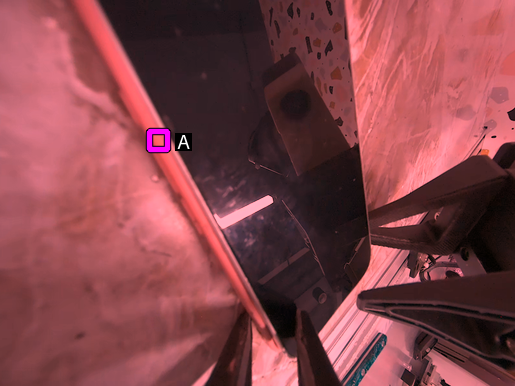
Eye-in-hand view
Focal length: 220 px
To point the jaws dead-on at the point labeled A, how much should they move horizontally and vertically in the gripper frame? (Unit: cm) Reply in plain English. The gripper is lined up with the point labeled A once it moves 2.7 cm to the left and 7.7 cm up.
